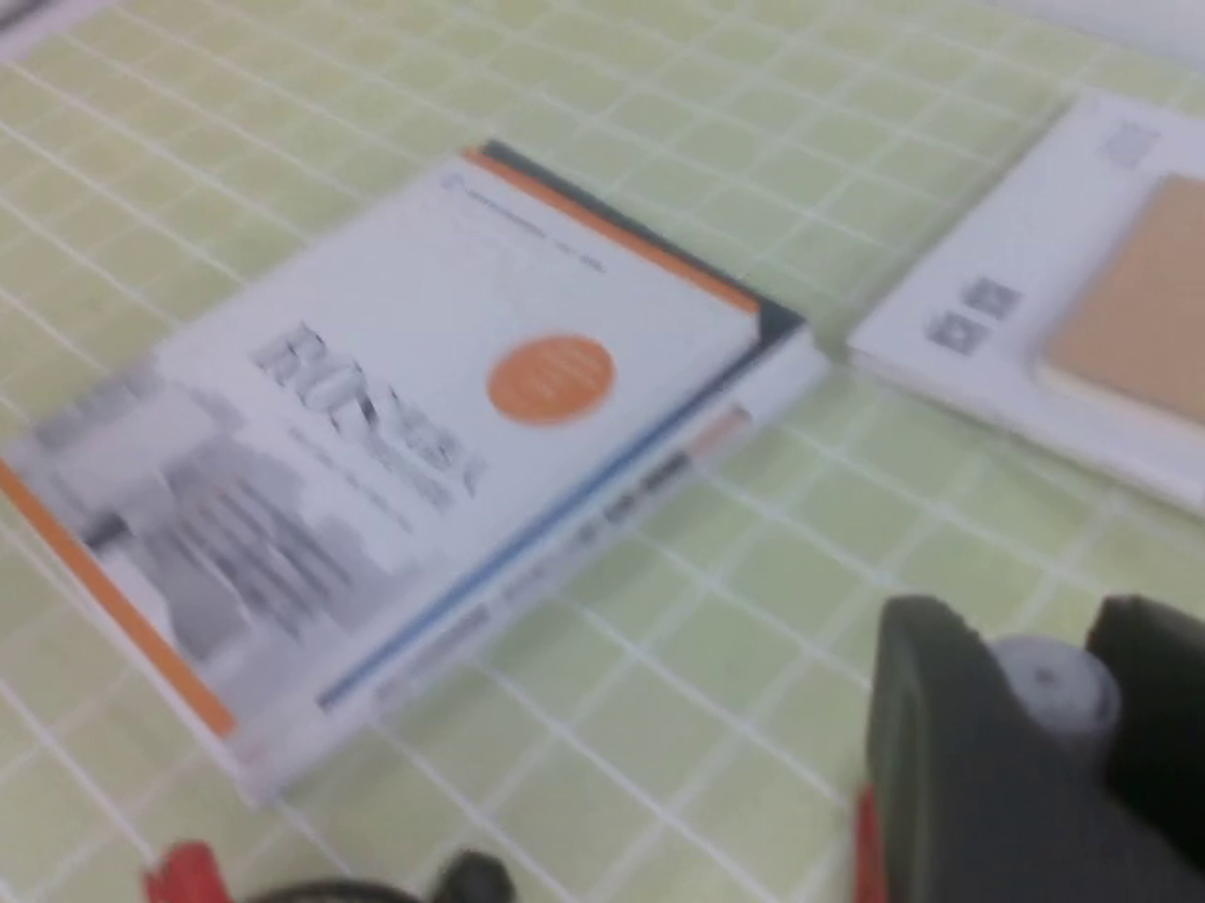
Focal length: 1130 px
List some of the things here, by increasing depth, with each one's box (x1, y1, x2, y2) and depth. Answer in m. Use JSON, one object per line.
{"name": "white book", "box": [0, 145, 825, 800], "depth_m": 0.430}
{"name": "brown notebook", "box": [1043, 175, 1205, 427], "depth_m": 0.456}
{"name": "white book", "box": [849, 94, 1205, 514], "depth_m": 0.483}

